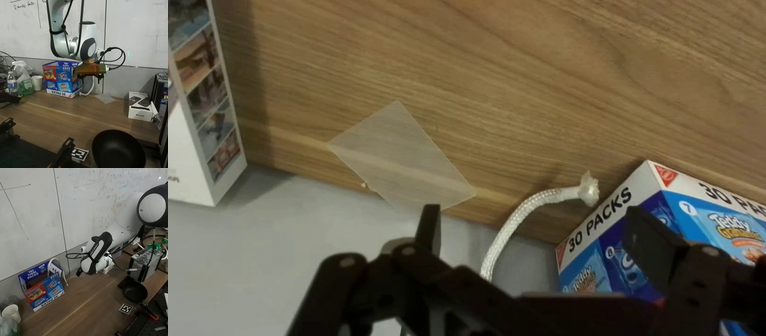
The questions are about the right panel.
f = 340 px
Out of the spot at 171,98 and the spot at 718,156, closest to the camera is the spot at 171,98.
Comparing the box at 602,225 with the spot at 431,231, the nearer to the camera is the spot at 431,231.
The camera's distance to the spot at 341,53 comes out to 0.27m.
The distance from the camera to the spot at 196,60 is 0.25m.
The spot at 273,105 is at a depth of 0.31m.
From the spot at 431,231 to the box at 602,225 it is 0.27m.
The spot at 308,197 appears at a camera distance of 0.37m.
